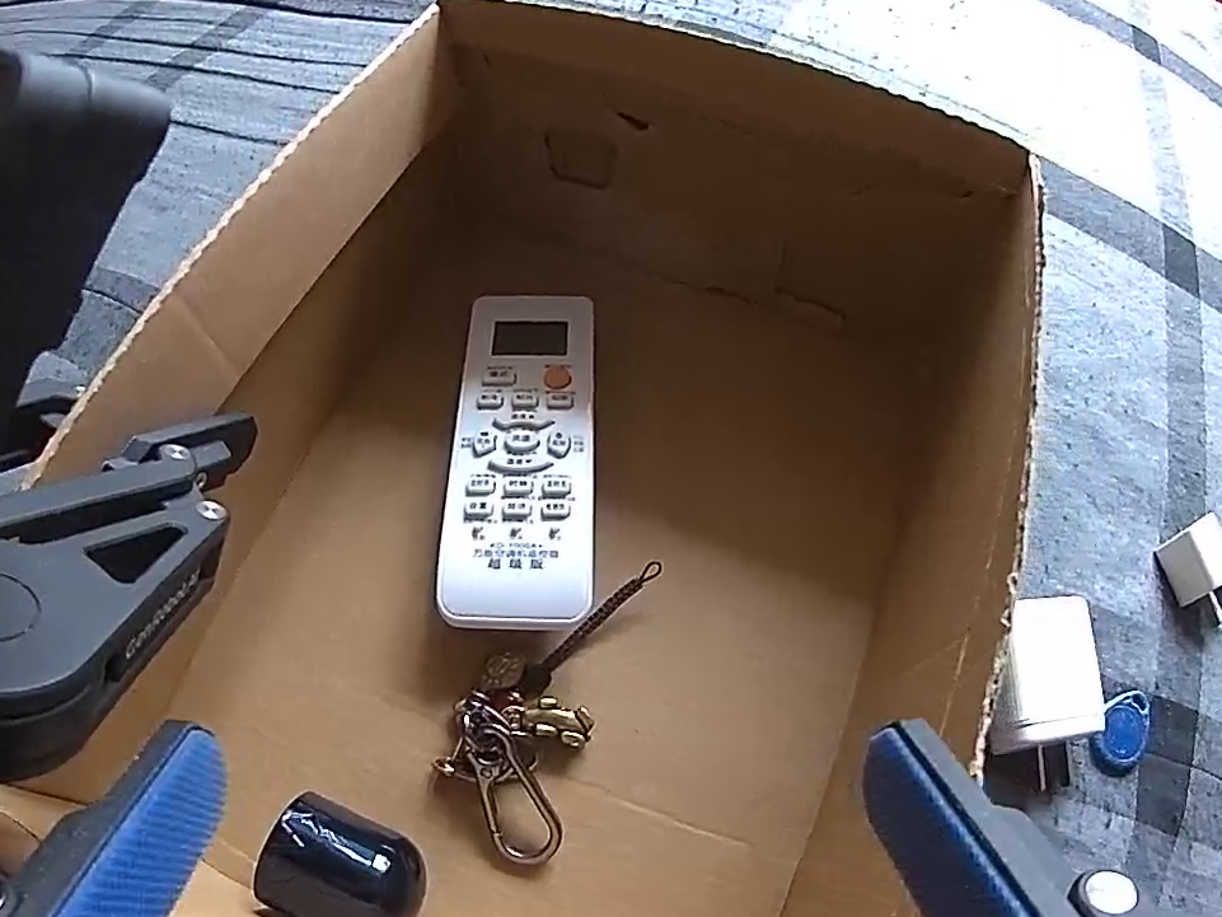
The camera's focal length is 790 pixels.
The white remote is approximately five centimetres in width.
A string stretched from the open cardboard box at (984,434) to the blue key fob at (1124,726) would measure fifteen centimetres.
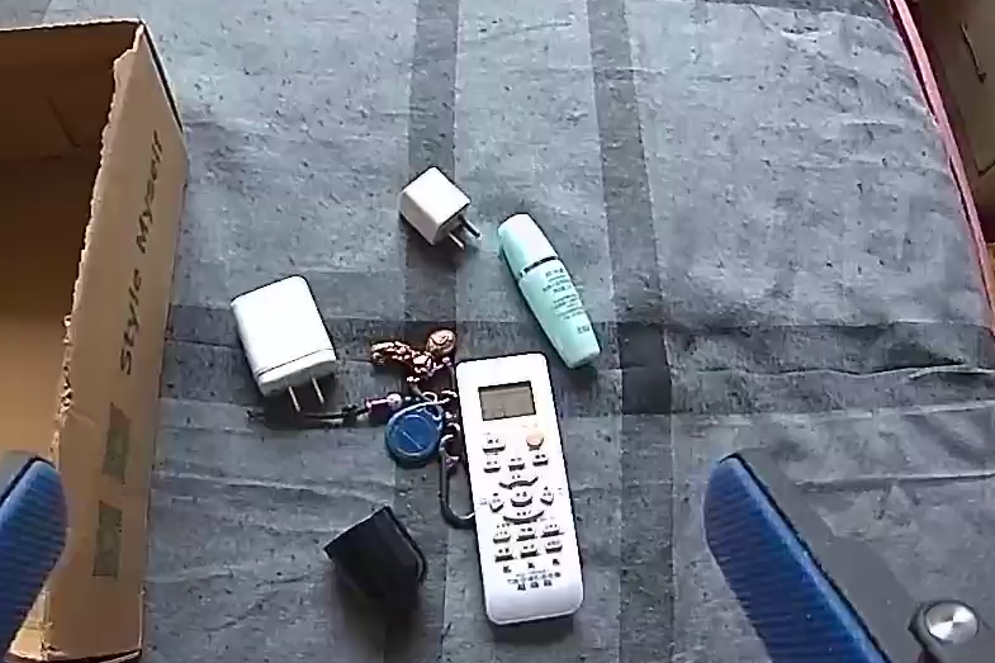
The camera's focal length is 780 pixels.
The large white charger at (282,335) is approximately four centimetres in width.
A string stretched from the cardboard box at (134,290) to the white remote at (525,487) would measure twenty-one centimetres.
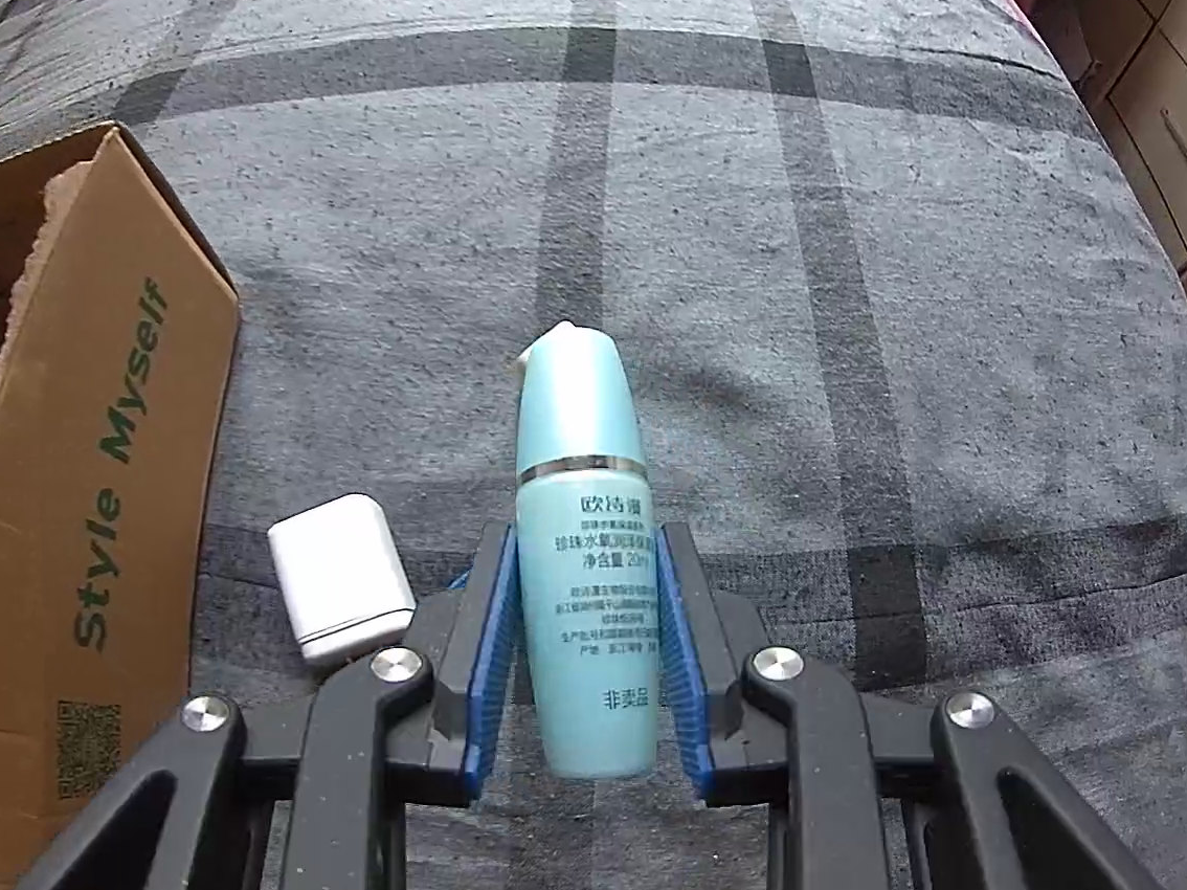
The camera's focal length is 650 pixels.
A string stretched from the box at (76,446) to the pale blue cosmetic bottle at (584,540) would measure sixteen centimetres.
